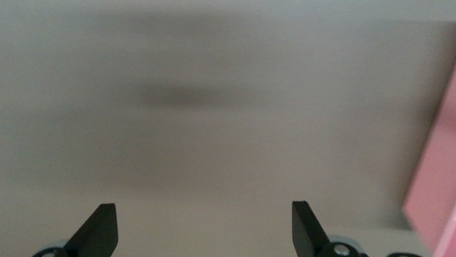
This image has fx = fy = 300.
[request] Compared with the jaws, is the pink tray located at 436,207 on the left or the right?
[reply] right
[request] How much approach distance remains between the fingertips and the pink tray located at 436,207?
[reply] 21.8 centimeters
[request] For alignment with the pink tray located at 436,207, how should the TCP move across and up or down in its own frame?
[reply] right: 29.6 centimeters / down: 11.5 centimeters
